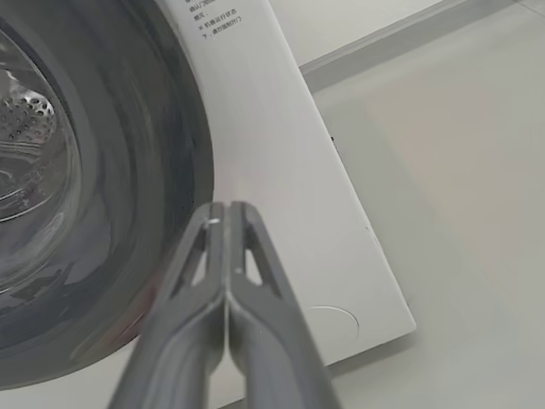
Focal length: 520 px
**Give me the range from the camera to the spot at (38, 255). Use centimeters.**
roughly 42.4 centimeters

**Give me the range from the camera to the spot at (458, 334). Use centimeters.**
roughly 59.2 centimeters

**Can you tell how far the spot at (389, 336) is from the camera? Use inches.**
roughly 22.5 inches

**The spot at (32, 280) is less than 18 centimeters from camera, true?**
no

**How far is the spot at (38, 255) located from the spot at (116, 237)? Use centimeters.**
roughly 8.2 centimeters

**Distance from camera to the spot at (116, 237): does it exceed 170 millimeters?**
yes

